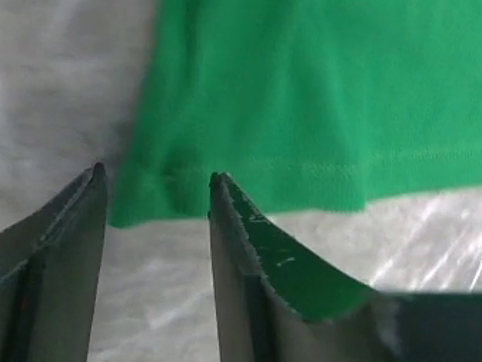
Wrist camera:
Q1. For a narrow frame that holds only half the photo, left or right, which half should go in so the part of the green cloth near (399, 9) is included?
A1. right

Q2. Suppose the green cloth near (399, 9) gets bumped leftward in the photo. Does that move it toward the centre?
A2. yes

